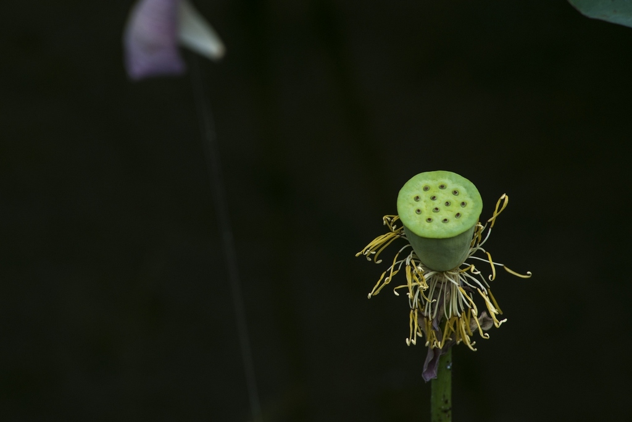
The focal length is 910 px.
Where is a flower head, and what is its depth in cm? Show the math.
Pixel: (441, 261)
Endpoints: (433, 172), (436, 376)
Apparent size = sqrt((436 - 433)**2 + (376 - 172)**2) = 204 px
Physical size ~ 9.7 cm
Distance from the camera = focal length * physical size / apparent size = 910 * 9.7 / 204 = 43.3 cm
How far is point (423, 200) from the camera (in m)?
0.398
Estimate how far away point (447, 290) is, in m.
0.441
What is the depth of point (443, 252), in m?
0.407
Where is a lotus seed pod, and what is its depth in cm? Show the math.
Pixel: (440, 217)
Endpoints: (435, 172), (445, 269)
Apparent size = sqrt((445 - 435)**2 + (269 - 172)**2) = 98 px
Physical size ~ 4.3 cm
Distance from the camera = focal length * physical size / apparent size = 910 * 4.3 / 98 = 39.9 cm
